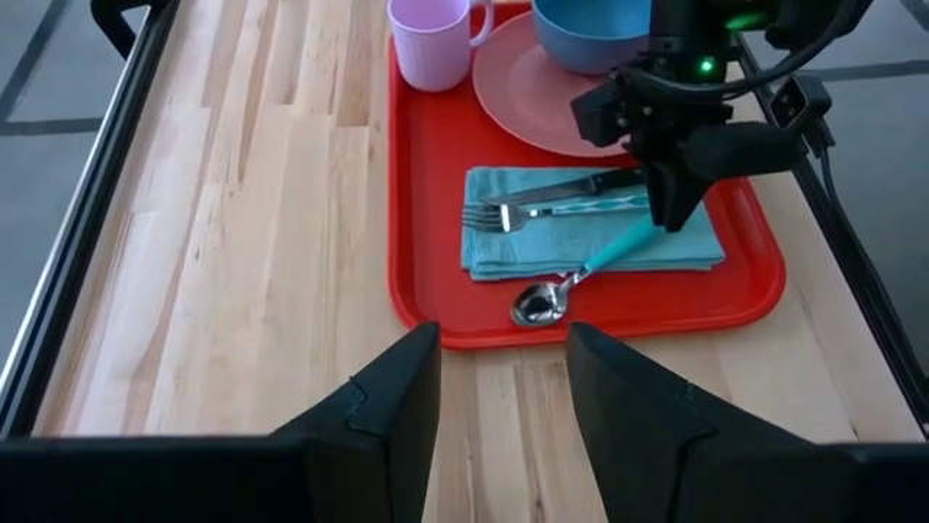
To move the napkin at (682, 243) toward the frame edge it is already nearest, should the wrist yaw right or left? Format: JSON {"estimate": "left"}
From the camera's view, which side of the gripper is the fork at (552, 211) on, left or right? Format: JSON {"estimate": "right"}
Seen from the wrist camera, if the arm fetches the fork at (552, 211) and brings it back to the gripper's starting point, is the trip back a move to the left? Format: JSON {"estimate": "yes"}
Suppose you trimmed away the left half of the picture. Would most of the napkin at (682, 243) remain? Format: JSON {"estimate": "yes"}
